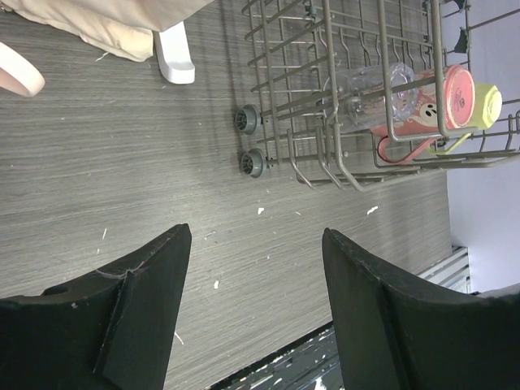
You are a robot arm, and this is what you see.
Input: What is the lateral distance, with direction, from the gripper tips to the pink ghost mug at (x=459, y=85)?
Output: Best guess: 25.4 centimetres right.
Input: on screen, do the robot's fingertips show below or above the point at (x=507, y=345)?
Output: In the shot, the robot's fingertips are above the point at (x=507, y=345).
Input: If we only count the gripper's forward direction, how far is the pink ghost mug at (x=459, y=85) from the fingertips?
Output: That'd be 28.1 centimetres.
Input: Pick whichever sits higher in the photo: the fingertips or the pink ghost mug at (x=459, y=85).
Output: The pink ghost mug at (x=459, y=85) is higher in the photo.
